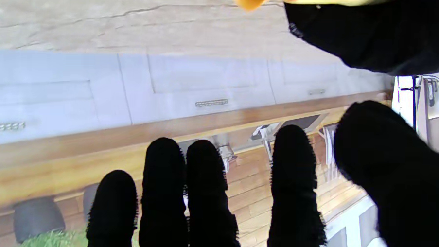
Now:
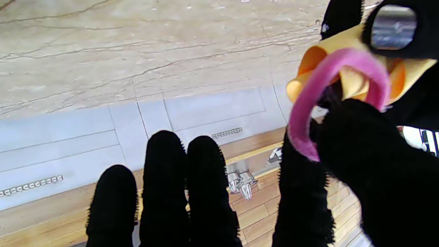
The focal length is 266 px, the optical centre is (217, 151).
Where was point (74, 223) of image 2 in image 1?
[34, 176]
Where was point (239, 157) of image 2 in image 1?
[221, 130]
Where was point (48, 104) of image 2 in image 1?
[11, 37]
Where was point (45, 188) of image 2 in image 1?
[3, 135]
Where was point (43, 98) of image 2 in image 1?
[3, 27]
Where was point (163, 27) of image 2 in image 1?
out of view
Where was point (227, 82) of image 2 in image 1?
[219, 45]
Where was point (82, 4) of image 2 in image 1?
out of view
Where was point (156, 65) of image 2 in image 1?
[140, 6]
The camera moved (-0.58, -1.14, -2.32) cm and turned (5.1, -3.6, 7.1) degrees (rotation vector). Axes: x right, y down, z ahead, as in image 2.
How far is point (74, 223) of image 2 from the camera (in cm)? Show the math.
Match in image 1: (34, 176)
Lens distortion: small
With the camera's turn undone = (34, 176) rotated by (-5.1, 3.6, -7.1) degrees = (61, 220)
Parallax in x = 61 − 74 = -13 px
Pixels from centre = 61 − 217 = -156 px
Depth = (focal length × move right − pixels from centre × move ahead) ÷ parallax = (266 × (-0.58) − (-156) × (-2.32)) ÷ (-13) = (-154.28 − 361.92) ÷ (-13) = -516.2 ÷ (-13) = 39.7 cm
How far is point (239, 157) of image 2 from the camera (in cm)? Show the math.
Match in image 1: (221, 130)
Lens distortion: small
With the camera's turn undone = (221, 130) rotated by (-5.1, 3.6, -7.1) degrees = (237, 152)
Parallax in y = 152 − 157 = -5 px, too small to triangulate
Depth ≈ 56.1 cm
